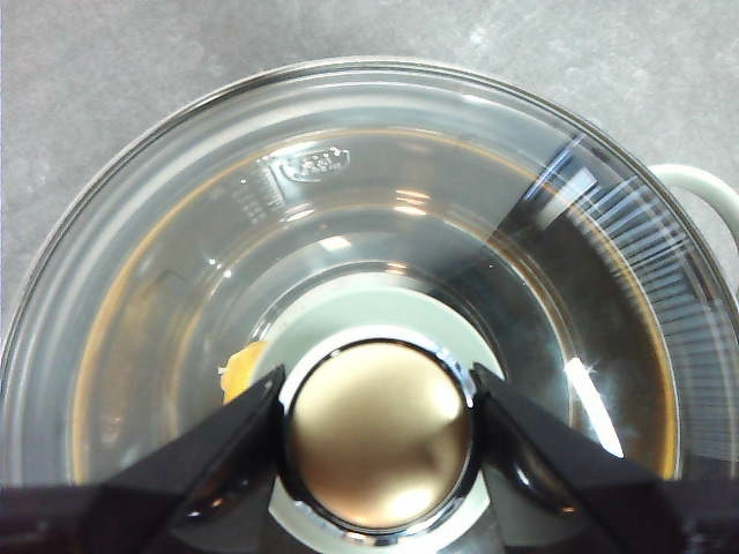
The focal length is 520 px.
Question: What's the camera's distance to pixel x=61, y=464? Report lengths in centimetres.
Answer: 17.2 centimetres

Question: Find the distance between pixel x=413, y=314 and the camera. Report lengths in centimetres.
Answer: 14.1 centimetres

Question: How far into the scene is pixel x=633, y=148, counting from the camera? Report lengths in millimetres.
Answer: 338 millimetres

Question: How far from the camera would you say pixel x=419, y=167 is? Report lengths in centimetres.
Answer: 20.6 centimetres

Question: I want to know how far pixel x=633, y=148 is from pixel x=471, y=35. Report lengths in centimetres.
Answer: 12.9 centimetres

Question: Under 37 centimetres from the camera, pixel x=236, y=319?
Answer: Yes

